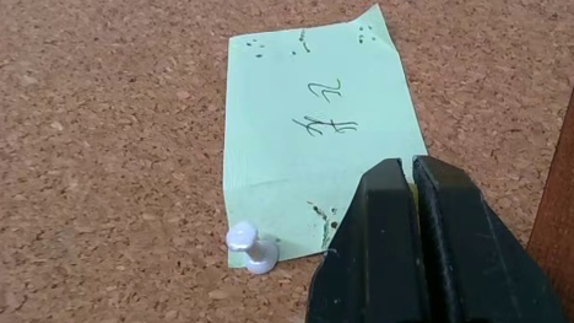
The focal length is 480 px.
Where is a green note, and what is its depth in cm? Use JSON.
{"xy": [320, 108], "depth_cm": 13.3}
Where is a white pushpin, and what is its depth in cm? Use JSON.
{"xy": [244, 240], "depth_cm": 9.8}
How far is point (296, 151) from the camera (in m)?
0.124
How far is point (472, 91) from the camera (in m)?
0.133
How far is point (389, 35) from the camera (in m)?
0.149
